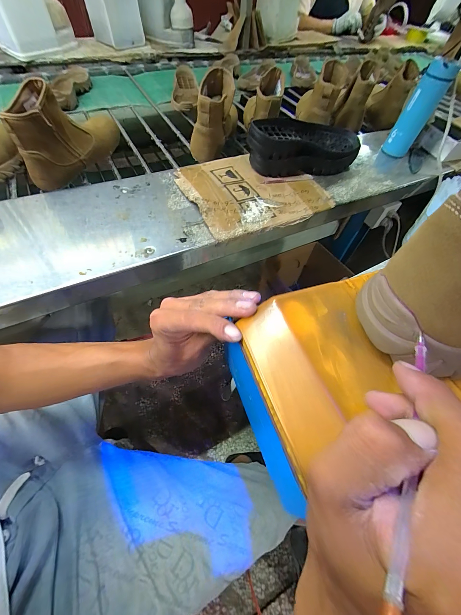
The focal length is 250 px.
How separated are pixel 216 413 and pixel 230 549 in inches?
23.29

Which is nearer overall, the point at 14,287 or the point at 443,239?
the point at 443,239

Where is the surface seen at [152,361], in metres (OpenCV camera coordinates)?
(-0.092, 0.063, 0.300)

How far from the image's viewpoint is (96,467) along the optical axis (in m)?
0.391

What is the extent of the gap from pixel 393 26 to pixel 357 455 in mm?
2724

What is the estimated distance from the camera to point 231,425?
0.936m

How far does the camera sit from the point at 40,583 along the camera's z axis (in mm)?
297

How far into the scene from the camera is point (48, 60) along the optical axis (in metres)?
0.907

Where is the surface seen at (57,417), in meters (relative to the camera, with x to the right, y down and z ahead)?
(-0.281, 0.177, 0.414)

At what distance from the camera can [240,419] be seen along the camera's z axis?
94.4cm

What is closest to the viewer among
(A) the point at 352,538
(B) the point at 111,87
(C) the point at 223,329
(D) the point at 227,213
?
(A) the point at 352,538

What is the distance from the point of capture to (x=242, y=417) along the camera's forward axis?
0.948 metres

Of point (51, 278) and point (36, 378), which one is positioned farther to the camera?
point (51, 278)

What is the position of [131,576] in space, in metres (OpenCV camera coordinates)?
(-0.124, 0.335, 0.324)

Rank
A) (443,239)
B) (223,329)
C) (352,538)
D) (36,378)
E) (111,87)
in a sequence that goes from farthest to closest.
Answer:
1. (111,87)
2. (36,378)
3. (223,329)
4. (443,239)
5. (352,538)

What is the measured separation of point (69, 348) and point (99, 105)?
0.863 meters

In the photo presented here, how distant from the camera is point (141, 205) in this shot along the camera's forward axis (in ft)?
1.581

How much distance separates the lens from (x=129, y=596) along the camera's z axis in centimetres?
30.8

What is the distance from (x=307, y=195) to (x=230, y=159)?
19.8 cm

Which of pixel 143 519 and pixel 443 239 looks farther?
pixel 143 519

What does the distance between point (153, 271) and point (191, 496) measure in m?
0.370

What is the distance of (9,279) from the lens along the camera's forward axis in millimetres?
366

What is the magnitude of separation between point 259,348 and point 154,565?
1.153 ft
